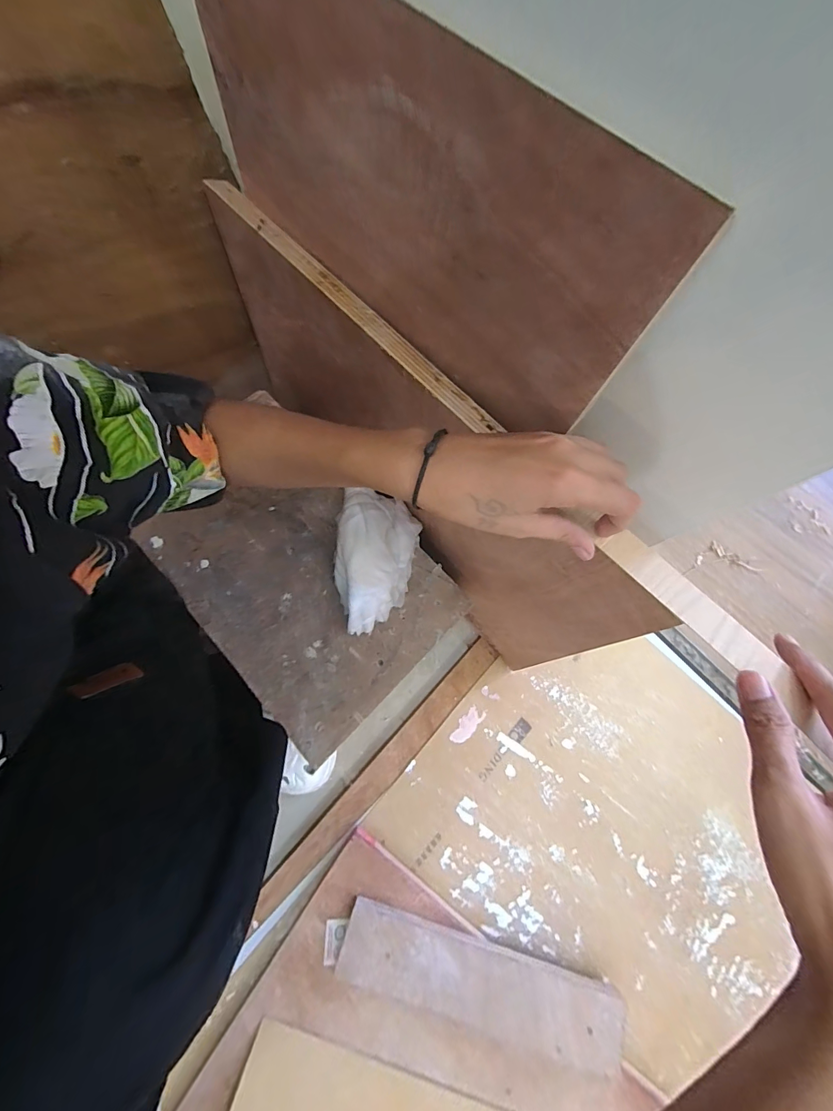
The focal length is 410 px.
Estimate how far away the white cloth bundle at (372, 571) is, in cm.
45.1
